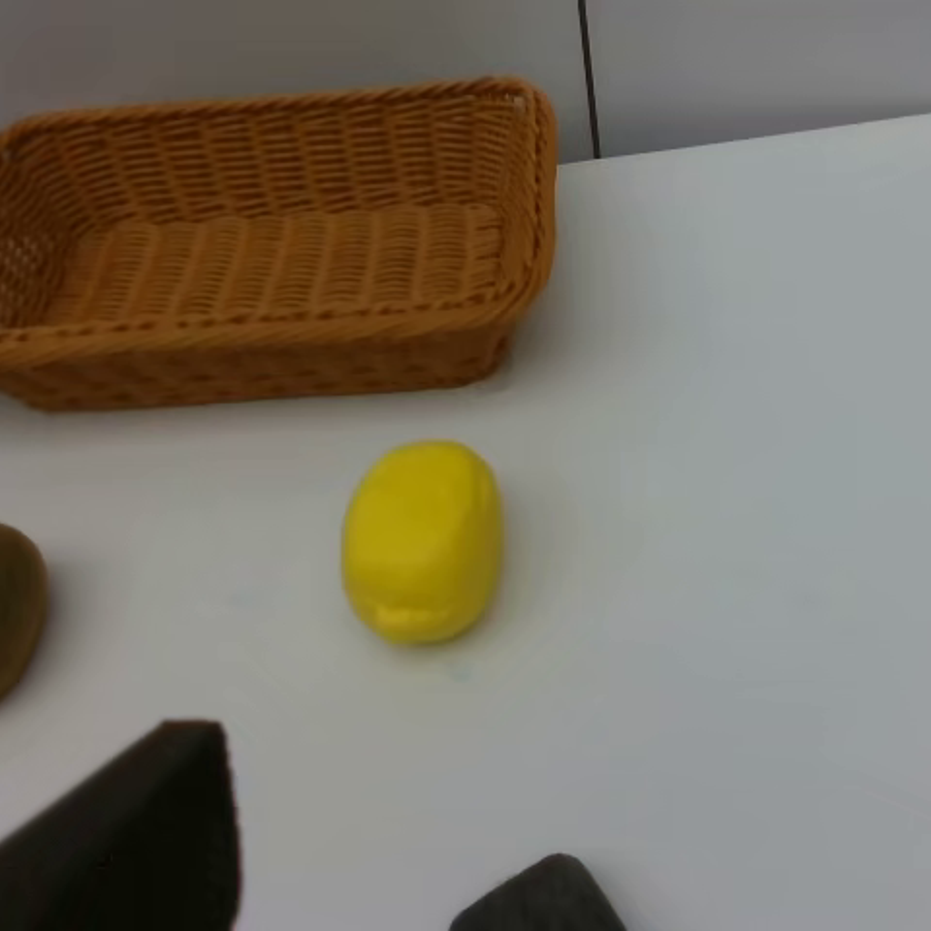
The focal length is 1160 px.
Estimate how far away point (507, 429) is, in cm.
53.4
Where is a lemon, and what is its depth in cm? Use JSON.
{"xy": [425, 542], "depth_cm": 41.9}
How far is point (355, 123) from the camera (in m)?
0.623
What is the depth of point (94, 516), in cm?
51.6
